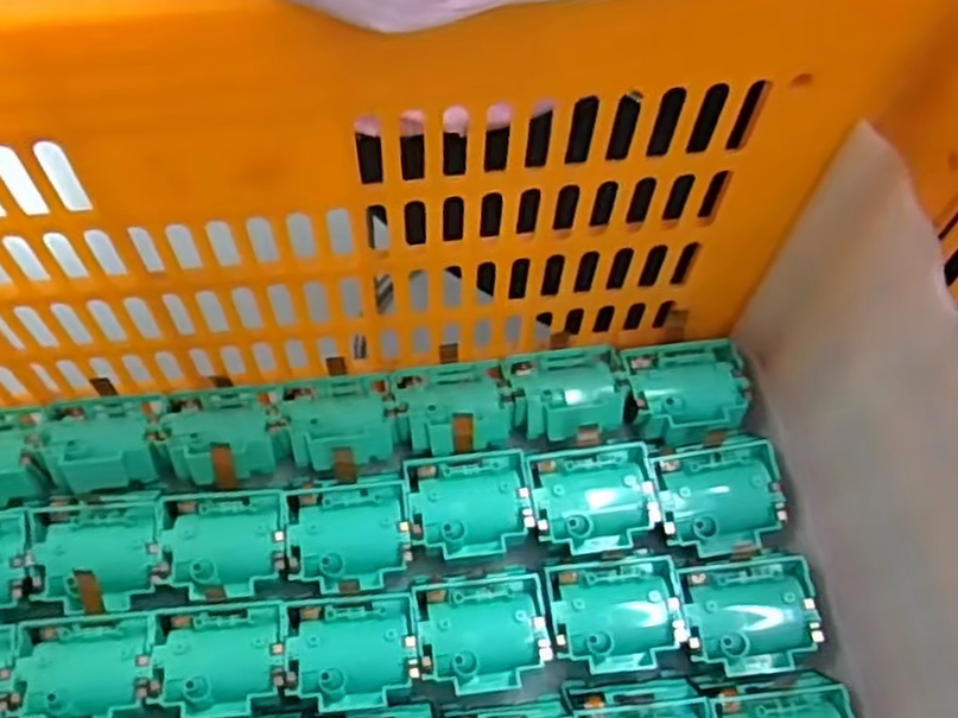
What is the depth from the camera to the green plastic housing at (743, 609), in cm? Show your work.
Edge pixels: (683, 617), (822, 617)
True size parallel to the image plane ≈ 7.8 cm
Size in the image = 822 − 683 = 139 px
Focal length ≈ 880 px
Distance = focal length × true size ÷ size in the image = 880 × 7.8 ÷ 139 = 49.4 cm
